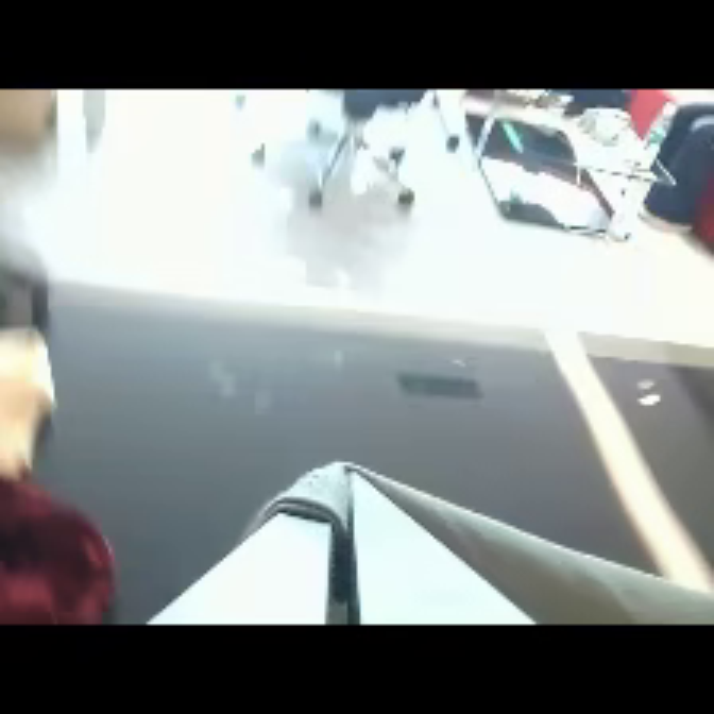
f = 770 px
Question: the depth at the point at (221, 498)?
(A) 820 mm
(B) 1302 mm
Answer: A

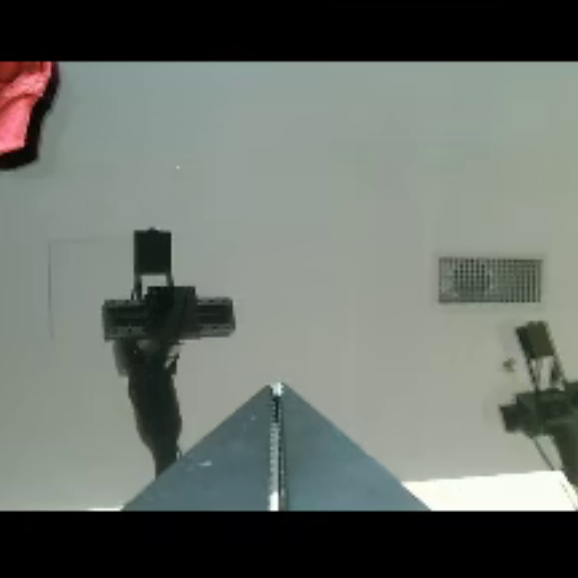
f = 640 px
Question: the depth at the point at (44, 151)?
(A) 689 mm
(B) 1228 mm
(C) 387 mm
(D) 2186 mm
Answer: C

